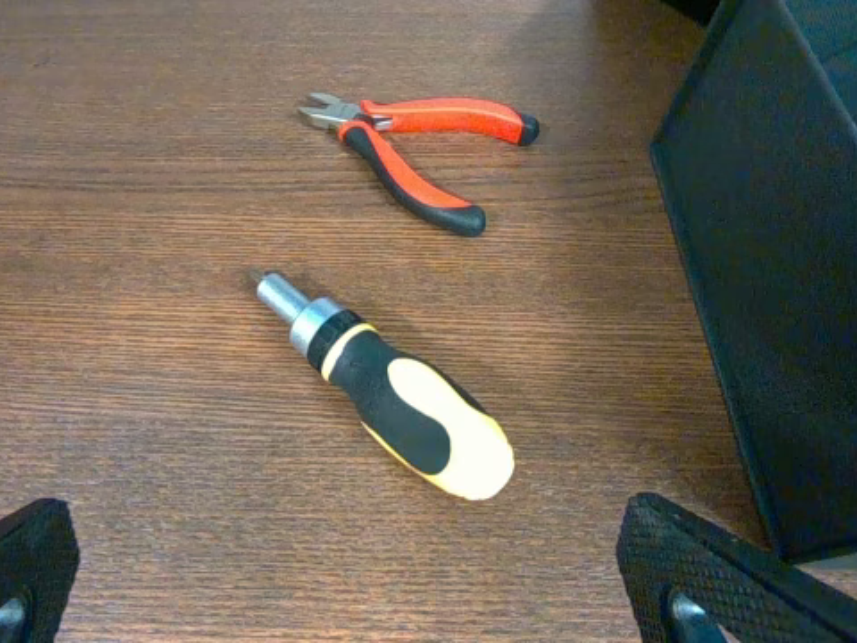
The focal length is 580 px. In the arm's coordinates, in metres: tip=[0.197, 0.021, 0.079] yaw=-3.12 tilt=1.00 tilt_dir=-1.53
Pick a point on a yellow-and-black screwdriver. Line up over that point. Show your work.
Yellow-and-black screwdriver: at (427, 420)
Where the gripper would land: (358, 595)
Gap right in the image ≈ 0.021 m
Gap up in the image ≈ 0.045 m
Image right, in the arm's axes = (cos(yaw), sin(yaw)) = (cos(-3.12), sin(-3.12)) = (-1.000, -0.022)
Image up, in the arm's axes = (-sin(yaw), cos(yaw)) = (0.022, -1.000)
Move = gap right × image right + gap up × image up = 0.021 × (-1.000, -0.022) + 0.045 × (0.022, -1.000) = (-0.020, -0.045) m
Target = tip + move = (0.197, 0.021) + (-0.020, -0.045) = (0.177, -0.024) m
Distance to move = √((-0.020)² + (-0.045)²) = 0.049 m
Lined up before the move (within 0.02 m)? 0.049 ≥ 0.02, so no
